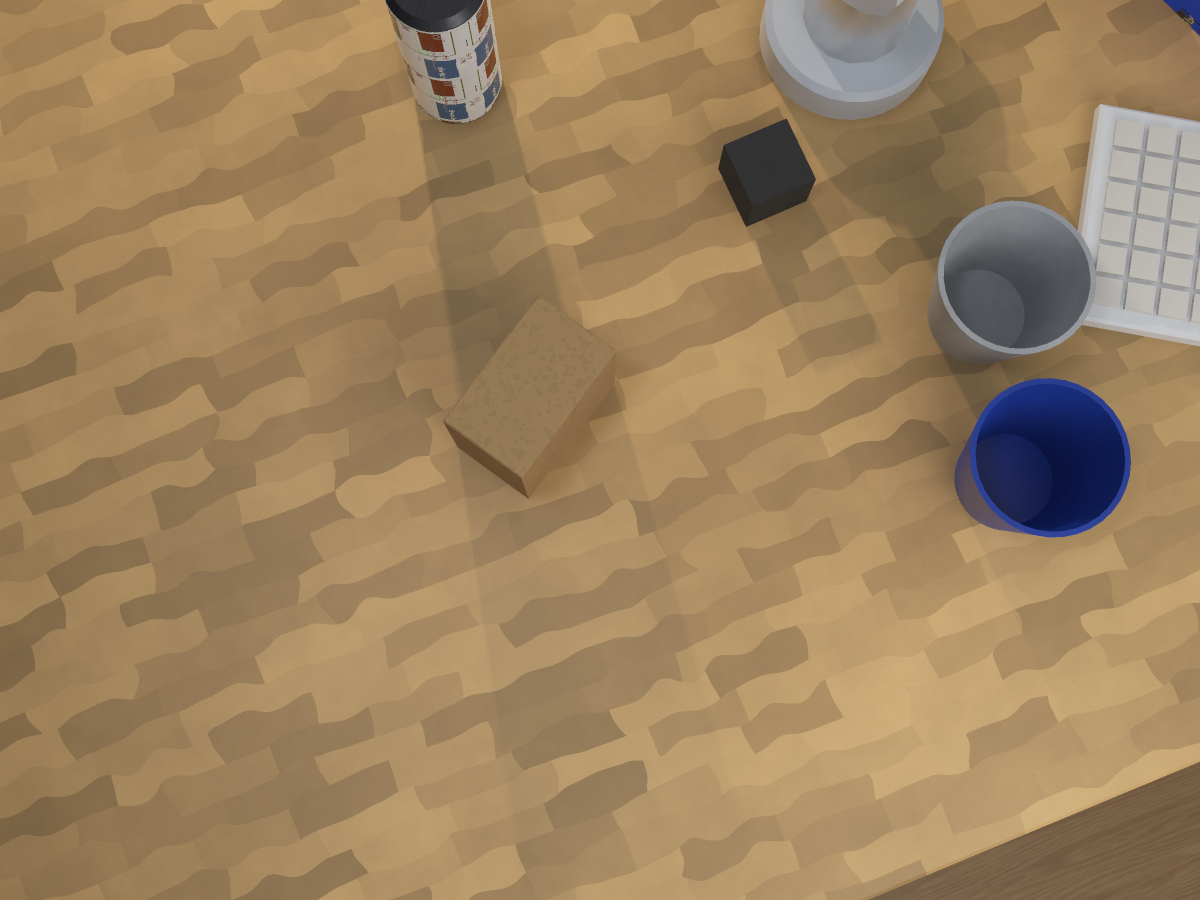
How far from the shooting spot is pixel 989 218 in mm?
805

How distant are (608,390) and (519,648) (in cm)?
15.4

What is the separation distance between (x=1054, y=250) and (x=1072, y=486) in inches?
5.07

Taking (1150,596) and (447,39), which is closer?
(447,39)

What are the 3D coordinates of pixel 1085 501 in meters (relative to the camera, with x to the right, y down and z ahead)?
(0.257, 0.027, 0.799)

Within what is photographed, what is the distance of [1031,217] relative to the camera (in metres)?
0.80

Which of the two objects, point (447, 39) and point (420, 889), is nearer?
point (447, 39)

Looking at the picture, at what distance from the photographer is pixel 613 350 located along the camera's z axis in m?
0.78

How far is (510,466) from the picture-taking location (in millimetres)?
767

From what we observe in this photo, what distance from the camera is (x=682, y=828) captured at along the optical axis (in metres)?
0.82

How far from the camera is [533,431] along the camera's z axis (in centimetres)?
77.0

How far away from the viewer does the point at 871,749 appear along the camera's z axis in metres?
0.83

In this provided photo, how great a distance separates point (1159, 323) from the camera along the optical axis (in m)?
0.85

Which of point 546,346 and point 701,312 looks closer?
point 546,346

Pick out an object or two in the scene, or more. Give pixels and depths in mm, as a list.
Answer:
- block [766, 172]: 842 mm

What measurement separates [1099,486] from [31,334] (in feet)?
1.97

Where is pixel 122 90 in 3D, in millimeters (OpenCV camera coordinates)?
(-282, -212, 889)

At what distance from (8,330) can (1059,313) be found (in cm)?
59.2
